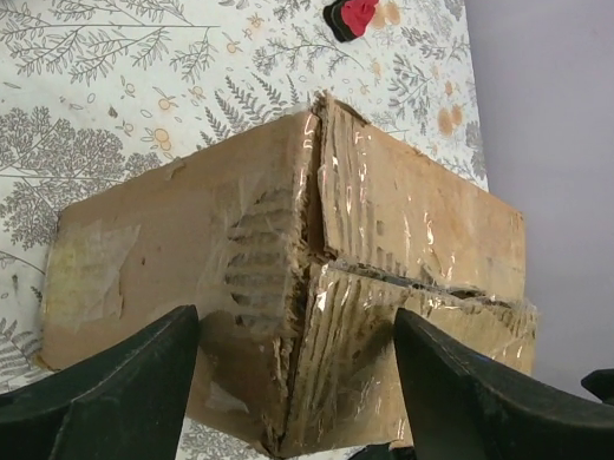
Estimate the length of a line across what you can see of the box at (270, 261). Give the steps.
Physical size ≈ 10.5 cm
Endpoints: (220, 144), (350, 445)
Apparent size = √((350 - 220)² + (445 - 144)²) = 328 px
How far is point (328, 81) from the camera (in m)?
0.470
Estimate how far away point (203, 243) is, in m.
0.151
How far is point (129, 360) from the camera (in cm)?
9.7
